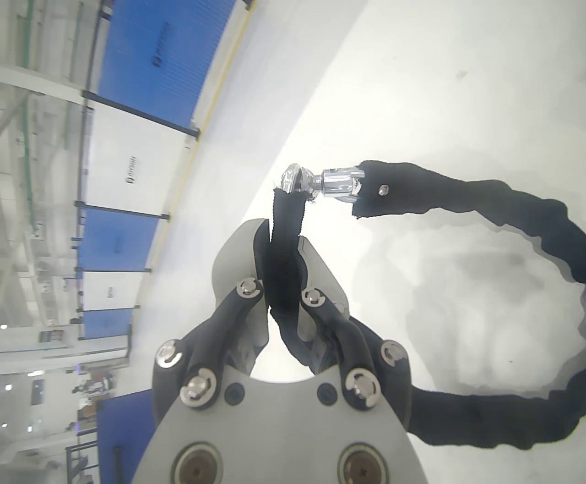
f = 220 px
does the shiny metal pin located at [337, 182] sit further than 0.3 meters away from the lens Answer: no
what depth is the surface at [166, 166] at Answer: 2.97 meters
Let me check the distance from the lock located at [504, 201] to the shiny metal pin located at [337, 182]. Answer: 0.11 meters
